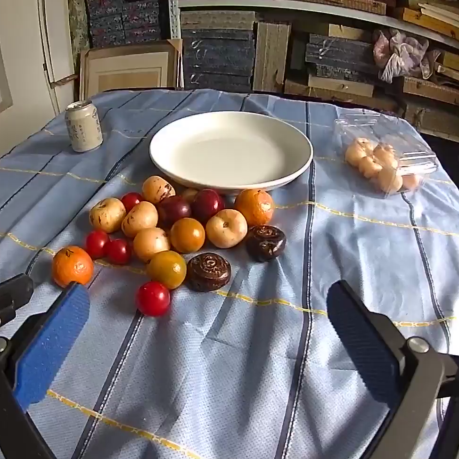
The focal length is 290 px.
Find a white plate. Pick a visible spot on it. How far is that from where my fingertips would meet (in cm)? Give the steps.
Where the fingertips would meet: at (209, 282), depth ≈ 12.9 cm
White plate: at (223, 151), depth ≈ 48.5 cm
Ahead = object depth − fingertip depth = 48.5 − 12.9 = 35.6 cm
Right of the fingertips ≈ 2.7 cm
Down from the fingertips ≈ -12.4 cm
Distance = √(ahead² + right² + down²) = √(35.6² + 2.7² + (-12.4)²) = 37.8 cm
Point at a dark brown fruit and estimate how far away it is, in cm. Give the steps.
Pixel: (207, 268)
Opposite edges: (187, 272), (230, 272)
Apparent span = 230 − 187 = 43 px
Actual span ≈ 4.2 cm
Depth = focal length × actual span / apparent span = 290 × 4.2 / 43 = 28.3 cm
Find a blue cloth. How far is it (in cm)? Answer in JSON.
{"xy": [228, 398], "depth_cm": 19.1}
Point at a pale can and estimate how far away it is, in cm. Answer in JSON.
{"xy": [82, 117], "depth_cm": 47.6}
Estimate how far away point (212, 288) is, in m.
0.269
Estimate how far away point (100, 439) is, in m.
0.157
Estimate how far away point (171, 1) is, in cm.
126.9
